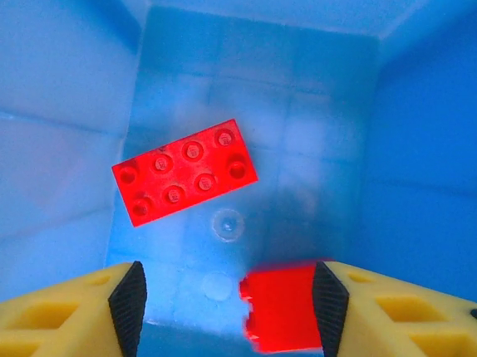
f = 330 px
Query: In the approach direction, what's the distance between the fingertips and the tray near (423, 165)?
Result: 3 centimeters
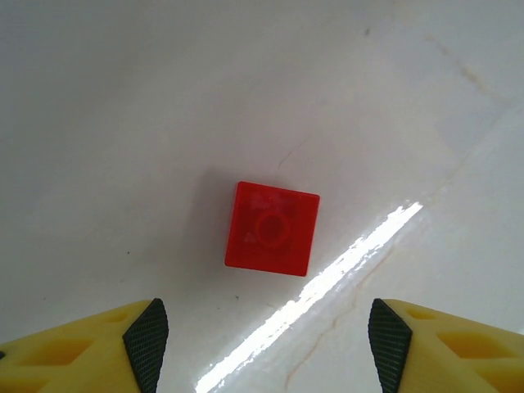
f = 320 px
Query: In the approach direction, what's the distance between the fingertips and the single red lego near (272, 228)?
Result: 4 centimeters
